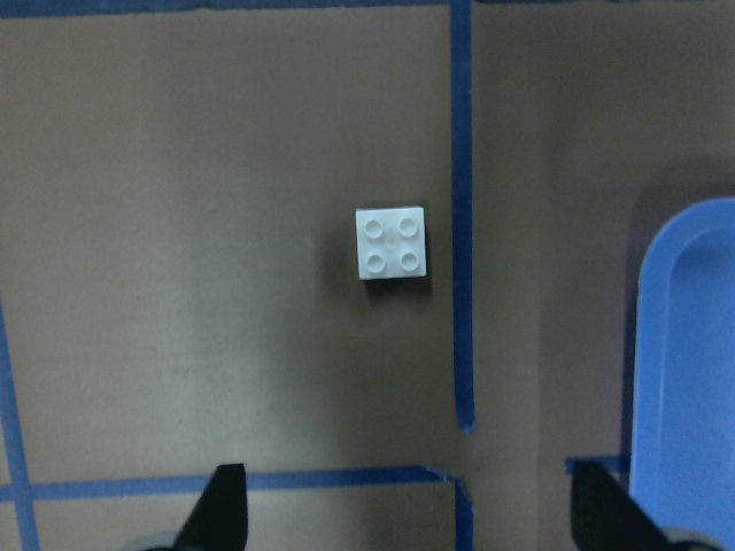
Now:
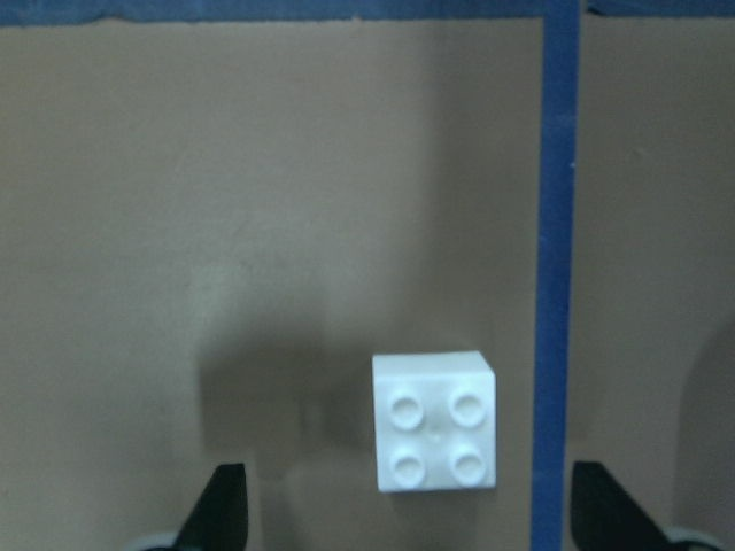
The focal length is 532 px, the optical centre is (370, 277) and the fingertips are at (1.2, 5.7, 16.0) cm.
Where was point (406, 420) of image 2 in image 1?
[374, 234]
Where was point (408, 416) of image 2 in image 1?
[375, 232]
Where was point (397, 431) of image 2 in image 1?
[369, 240]
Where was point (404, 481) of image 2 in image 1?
[374, 270]
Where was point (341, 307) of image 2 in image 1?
[336, 179]
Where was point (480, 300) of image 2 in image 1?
[418, 174]
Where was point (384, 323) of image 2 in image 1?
[361, 187]
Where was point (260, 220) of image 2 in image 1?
[288, 127]
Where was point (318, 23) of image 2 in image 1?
[321, 9]
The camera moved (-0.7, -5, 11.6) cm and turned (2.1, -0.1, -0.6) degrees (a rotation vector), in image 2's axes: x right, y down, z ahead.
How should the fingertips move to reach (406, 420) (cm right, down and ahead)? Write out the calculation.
Match in image 1: (374, 234)
Lens distortion: small
Without the rotation = (374, 234) rotated by (-2.1, 0.1, 0.6) degrees = (375, 254)
Shift in y = 254 − 420 = -166 px
Pixels from centre = 254 − 277 = -23 px
Depth = (focal length × move down − pixels from centre × move ahead) ÷ shift = (532 × (-5) − (-23) × 11.6) ÷ (-166) = (-2660 − (-266.8)) ÷ (-166) = -2393.2 ÷ (-166) = 14.4 cm
Right of the camera = (x − centre x) × depth ÷ focal length = (406 − 370) × 14.4 ÷ 532 = 1.0 cm
Down from the camera = (y − centre y) × depth ÷ focal length = (420 − 277) × 14.4 ÷ 532 = 3.9 cm
Offset = (right, down, depth) − fingertips = (1.0, 3.9, 14.4) − (1.2, 5.7, 16.0) = (-0.2, -1.8, -1.6) cm
Is that point where the fingertips would close? no
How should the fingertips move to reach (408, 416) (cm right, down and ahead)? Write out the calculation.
Match in image 1: (375, 232)
Lens distortion: small
Without the rotation = (375, 232) rotated by (-2.1, 0.1, 0.6) degrees = (376, 252)
Shift in y = 252 − 416 = -164 px
Pixels from centre = 252 − 277 = -25 px
Depth = (focal length × move down − pixels from centre × move ahead) ÷ shift = (532 × (-5) − (-25) × 11.6) ÷ (-164) = (-2660 − (-290)) ÷ (-164) = -2370 ÷ (-164) = 14.5 cm
Right of the camera = (x − centre x) × depth ÷ focal length = (408 − 370) × 14.5 ÷ 532 = 1.0 cm
Down from the camera = (y − centre y) × depth ÷ focal length = (416 − 277) × 14.5 ÷ 532 = 3.8 cm
Offset = (right, down, depth) − fingertips = (1.0, 3.8, 14.5) − (1.2, 5.7, 16.0) = (-0.2, -1.9, -1.5) cm
Is that point where the fingertips would close? no
